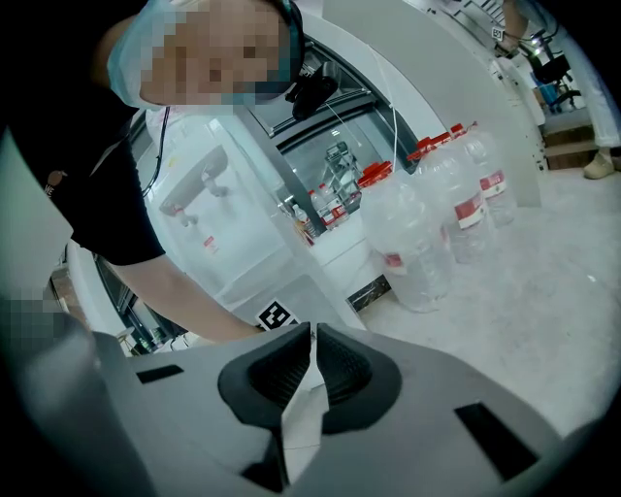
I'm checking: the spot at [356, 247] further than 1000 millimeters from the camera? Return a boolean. False
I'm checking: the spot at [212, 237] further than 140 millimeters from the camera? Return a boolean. True
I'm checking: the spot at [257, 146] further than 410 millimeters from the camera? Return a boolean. True
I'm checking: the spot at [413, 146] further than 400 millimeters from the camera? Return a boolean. True
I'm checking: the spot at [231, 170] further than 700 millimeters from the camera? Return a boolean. False
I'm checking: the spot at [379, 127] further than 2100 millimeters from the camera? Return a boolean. False
